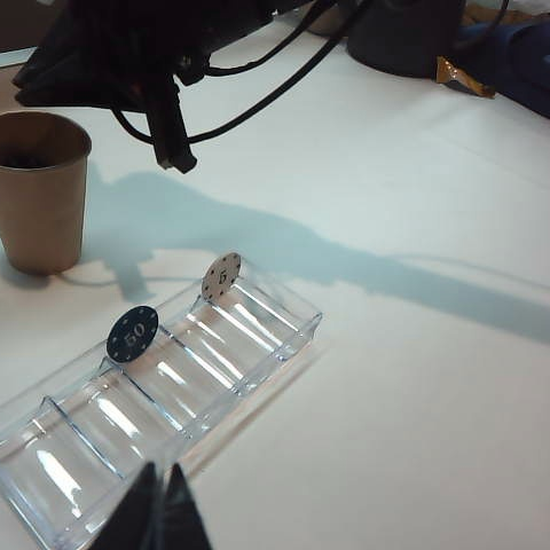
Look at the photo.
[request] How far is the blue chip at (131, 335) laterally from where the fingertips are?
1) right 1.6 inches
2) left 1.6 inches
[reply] 2
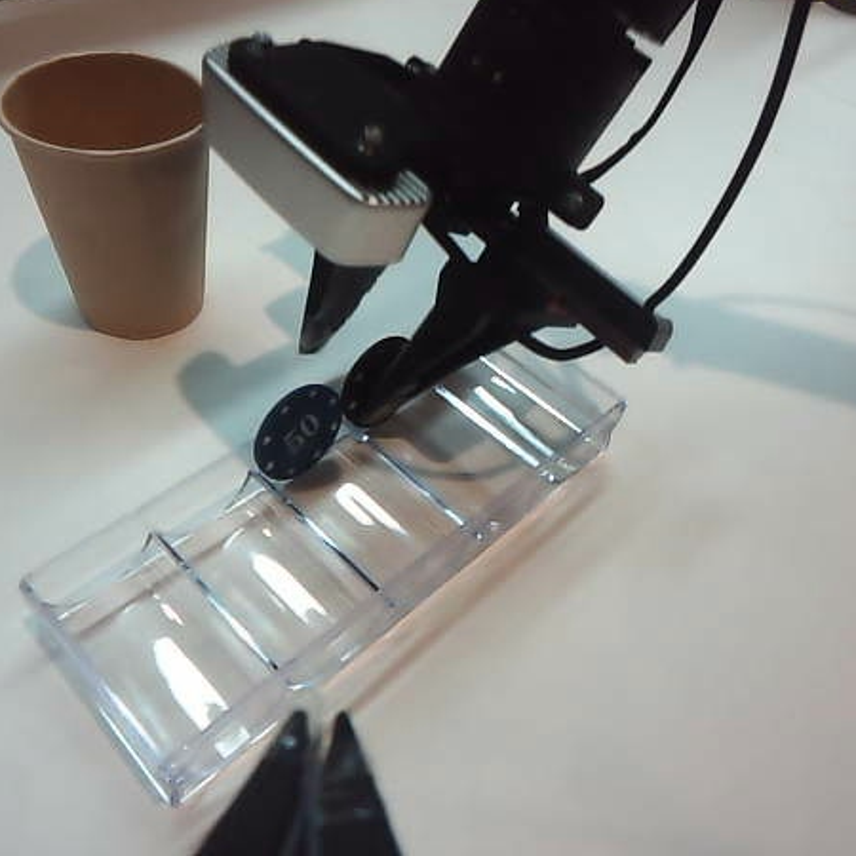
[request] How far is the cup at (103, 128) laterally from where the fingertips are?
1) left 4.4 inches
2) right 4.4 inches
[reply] 1
